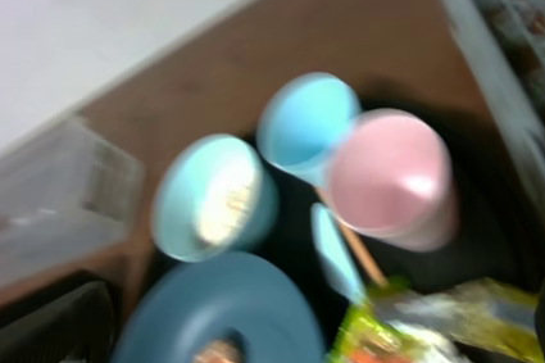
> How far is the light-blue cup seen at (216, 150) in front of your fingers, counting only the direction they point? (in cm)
29.8
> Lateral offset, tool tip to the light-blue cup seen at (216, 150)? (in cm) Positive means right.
-10.7
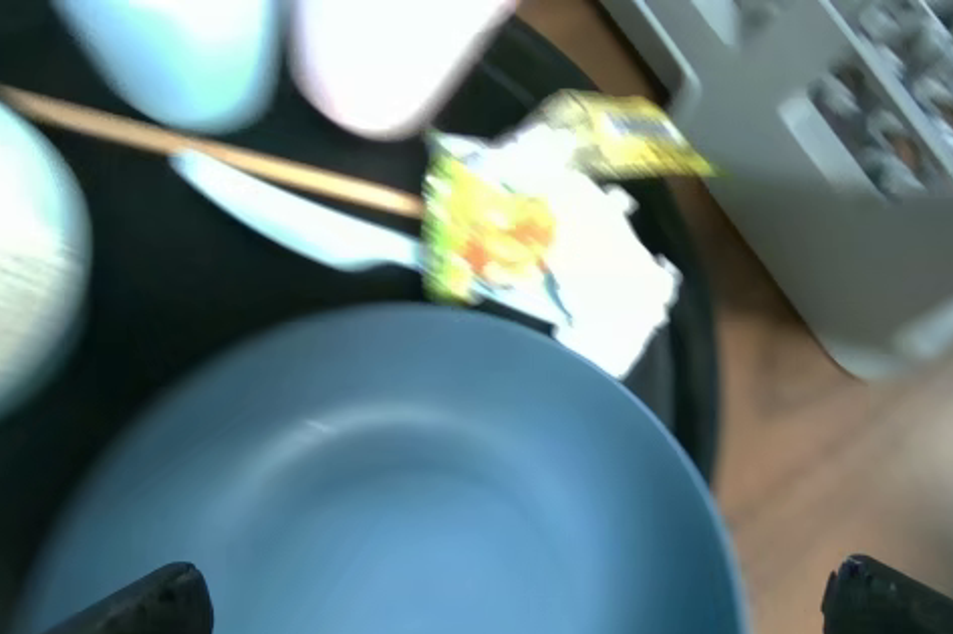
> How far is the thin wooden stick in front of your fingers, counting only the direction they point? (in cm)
18.5
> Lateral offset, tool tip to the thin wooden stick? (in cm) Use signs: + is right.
-17.2
